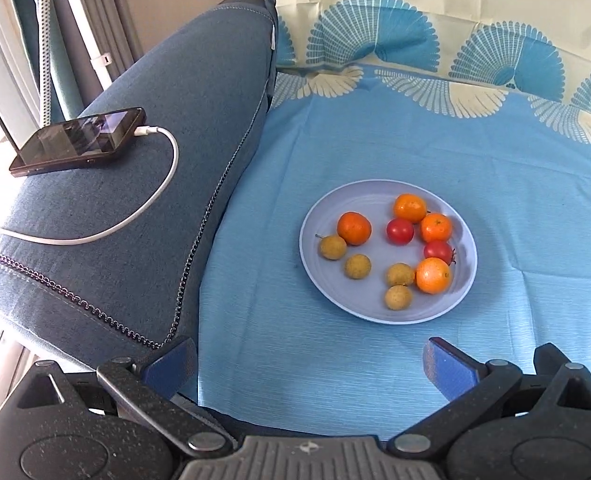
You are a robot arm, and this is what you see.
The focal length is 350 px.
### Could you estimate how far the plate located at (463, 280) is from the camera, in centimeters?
33 cm

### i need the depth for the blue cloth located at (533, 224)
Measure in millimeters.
387 mm

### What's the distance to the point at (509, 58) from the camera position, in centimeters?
52 cm

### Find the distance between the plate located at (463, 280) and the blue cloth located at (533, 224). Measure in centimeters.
17 cm

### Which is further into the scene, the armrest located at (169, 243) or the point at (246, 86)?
The point at (246, 86)

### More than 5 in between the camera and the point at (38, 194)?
Yes

